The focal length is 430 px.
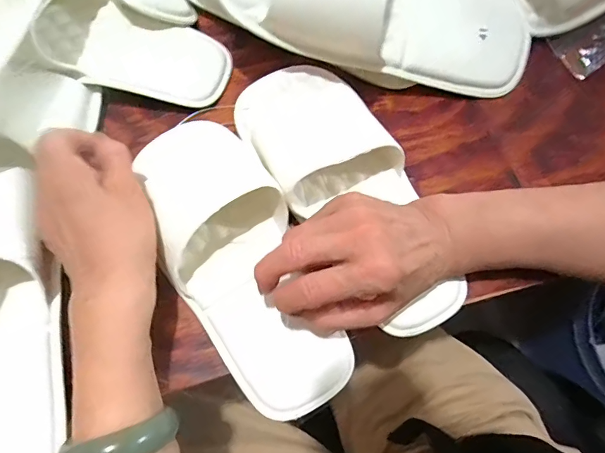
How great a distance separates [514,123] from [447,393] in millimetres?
263

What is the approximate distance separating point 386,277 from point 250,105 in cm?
19.3

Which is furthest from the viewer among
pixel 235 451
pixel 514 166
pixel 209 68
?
pixel 235 451

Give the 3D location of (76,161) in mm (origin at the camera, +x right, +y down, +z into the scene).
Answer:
(-142, -41, 269)

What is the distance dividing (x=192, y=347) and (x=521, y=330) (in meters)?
0.846

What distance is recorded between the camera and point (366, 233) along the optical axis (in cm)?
24.2

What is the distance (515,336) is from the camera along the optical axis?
0.939 meters

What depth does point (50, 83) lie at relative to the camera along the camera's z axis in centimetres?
33.4

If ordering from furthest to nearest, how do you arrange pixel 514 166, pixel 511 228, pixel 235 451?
1. pixel 235 451
2. pixel 514 166
3. pixel 511 228

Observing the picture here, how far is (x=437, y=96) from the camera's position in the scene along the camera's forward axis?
0.365 metres

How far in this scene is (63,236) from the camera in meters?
0.257

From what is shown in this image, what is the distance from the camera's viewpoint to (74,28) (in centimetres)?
37.1

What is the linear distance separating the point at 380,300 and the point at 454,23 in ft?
0.893

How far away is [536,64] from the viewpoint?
1.223 ft

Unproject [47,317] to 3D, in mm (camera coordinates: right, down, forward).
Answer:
(-174, 62, 293)

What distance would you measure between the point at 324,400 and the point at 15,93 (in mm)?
310

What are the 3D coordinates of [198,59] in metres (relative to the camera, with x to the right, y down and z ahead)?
(-0.093, -0.148, 0.381)

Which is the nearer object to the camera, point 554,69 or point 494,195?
point 494,195

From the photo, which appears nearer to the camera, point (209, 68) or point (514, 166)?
point (514, 166)

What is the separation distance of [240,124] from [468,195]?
0.185m

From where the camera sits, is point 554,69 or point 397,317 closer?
point 397,317

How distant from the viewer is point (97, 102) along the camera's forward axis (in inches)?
14.33

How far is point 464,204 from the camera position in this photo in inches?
11.16
